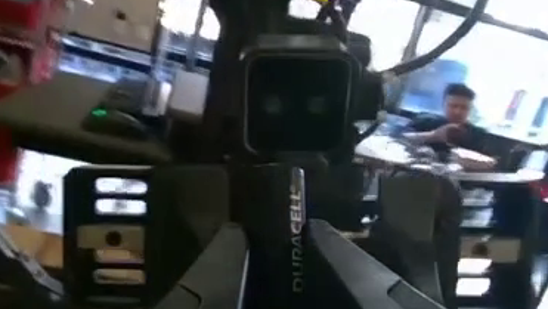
the spot at pixel <223, 257> distance to camera	85 millimetres.
distance between the spot at pixel <265, 53> and the spot at pixel <303, 83>	20 millimetres.
range to the spot at pixel <303, 83>	199 millimetres.
